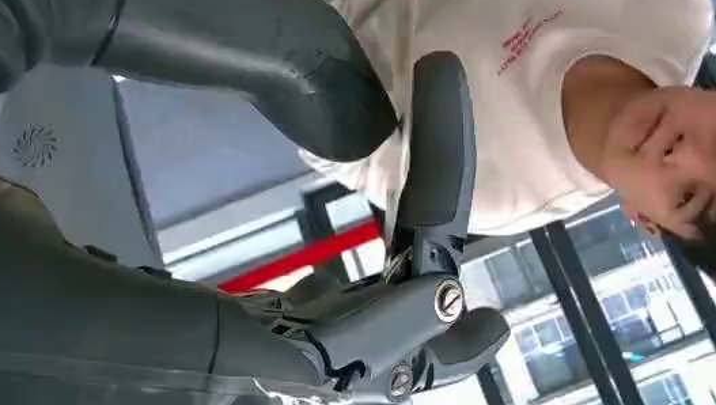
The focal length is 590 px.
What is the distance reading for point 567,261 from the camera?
3.611 metres

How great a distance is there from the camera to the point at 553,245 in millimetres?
3638

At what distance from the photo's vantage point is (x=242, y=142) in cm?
267.3

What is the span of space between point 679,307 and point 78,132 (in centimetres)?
345.2

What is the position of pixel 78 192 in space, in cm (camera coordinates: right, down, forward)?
(-58.0, -2.3, 126.7)

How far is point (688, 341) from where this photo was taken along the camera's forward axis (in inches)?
135.07

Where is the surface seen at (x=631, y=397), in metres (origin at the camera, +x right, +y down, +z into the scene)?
(1.618, 1.156, 3.414)

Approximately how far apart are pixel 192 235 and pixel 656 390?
2.880 m

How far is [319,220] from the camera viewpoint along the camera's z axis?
11.896 feet

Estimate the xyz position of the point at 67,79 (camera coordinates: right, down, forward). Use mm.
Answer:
(-654, -280, 1362)

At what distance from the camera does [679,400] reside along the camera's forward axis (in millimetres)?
3382

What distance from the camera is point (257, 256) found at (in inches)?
149.43

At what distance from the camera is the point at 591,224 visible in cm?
363.4

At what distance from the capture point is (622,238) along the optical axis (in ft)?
11.788
